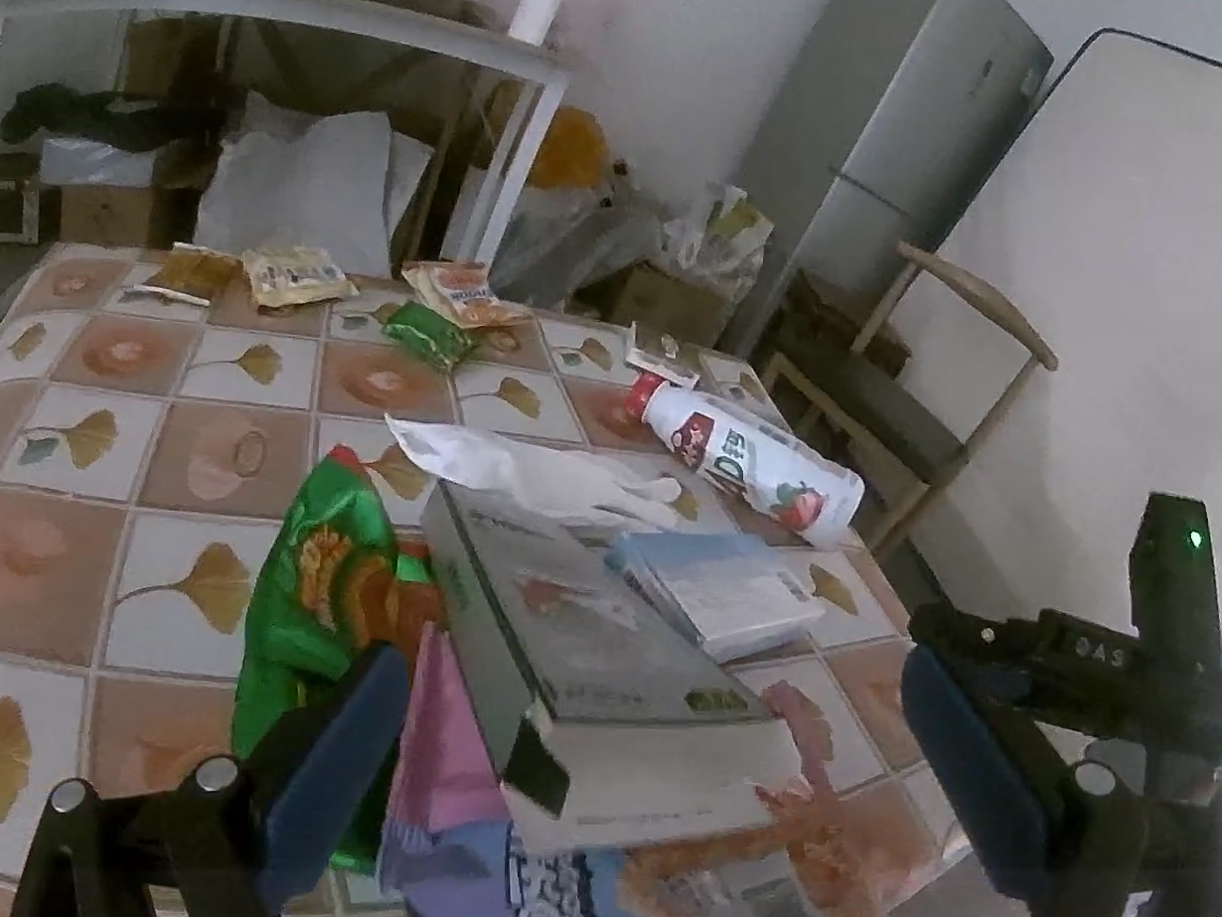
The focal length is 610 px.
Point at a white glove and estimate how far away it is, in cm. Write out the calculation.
Position in the image: (539, 469)
Edge pixels: (402, 451), (677, 511)
Size in pixels = sqrt((677 - 402)^2 + (511 - 451)^2) = 281 px
Real size ≈ 18.4 cm
Depth = focal length * real size / size in pixels = 610 * 18.4 / 281 = 39.9 cm
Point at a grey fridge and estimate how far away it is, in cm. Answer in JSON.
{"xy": [887, 131], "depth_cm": 153.6}
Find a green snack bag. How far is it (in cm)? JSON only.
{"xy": [321, 598], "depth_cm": 20.1}
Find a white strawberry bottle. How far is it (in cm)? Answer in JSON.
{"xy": [748, 469], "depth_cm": 45.0}
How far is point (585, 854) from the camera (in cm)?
14.3
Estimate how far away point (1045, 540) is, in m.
1.268
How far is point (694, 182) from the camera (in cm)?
214.0
